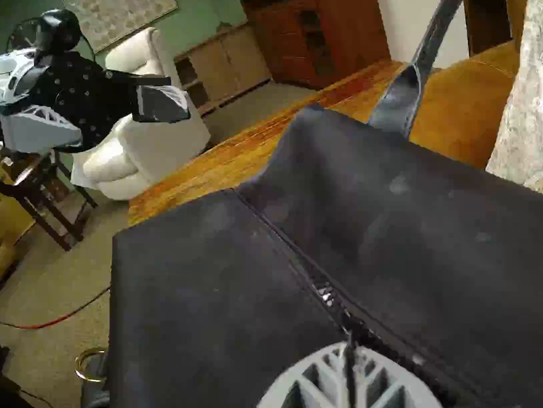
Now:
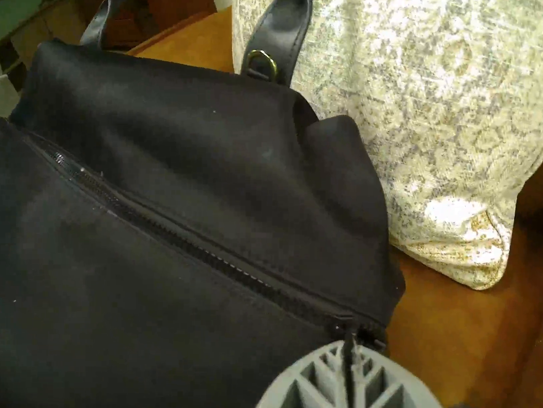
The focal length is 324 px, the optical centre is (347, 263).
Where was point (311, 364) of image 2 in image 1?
on the gripper
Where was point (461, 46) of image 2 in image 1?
out of view
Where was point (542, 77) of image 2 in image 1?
out of view
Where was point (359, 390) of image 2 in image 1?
on the gripper
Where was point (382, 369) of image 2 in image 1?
on the gripper
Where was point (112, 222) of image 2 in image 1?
out of view
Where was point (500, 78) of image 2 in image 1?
out of view
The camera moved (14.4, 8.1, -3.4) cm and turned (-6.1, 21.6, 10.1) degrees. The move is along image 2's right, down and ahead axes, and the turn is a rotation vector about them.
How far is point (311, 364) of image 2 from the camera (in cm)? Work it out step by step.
Same point in image 1: it moves with the camera, so can't triangulate
Depth by eye ≈ 9.7 cm
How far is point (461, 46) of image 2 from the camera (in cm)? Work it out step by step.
Same point in image 1: out of view, so can't triangulate
Depth by eye ≈ 18.7 cm
